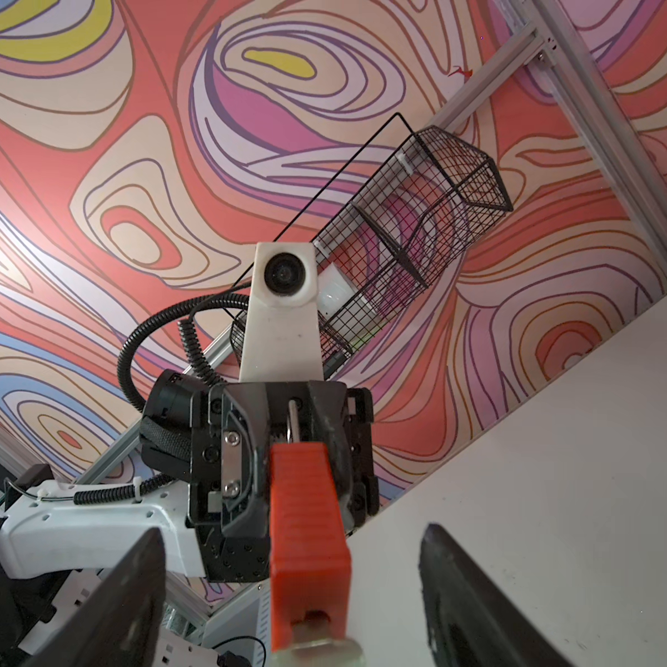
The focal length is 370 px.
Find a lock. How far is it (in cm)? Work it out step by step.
Pixel: (305, 519)
Endpoints: (271, 555), (350, 554)
Size in pixels = sqrt((350 - 271)^2 + (555 - 554)^2) = 79 px
Real size: about 2.0 cm
Distance = focal length * real size / size in pixels = 370 * 2.0 / 79 = 9.4 cm
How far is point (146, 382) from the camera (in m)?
0.653
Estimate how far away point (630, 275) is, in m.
0.568
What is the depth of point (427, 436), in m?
0.661
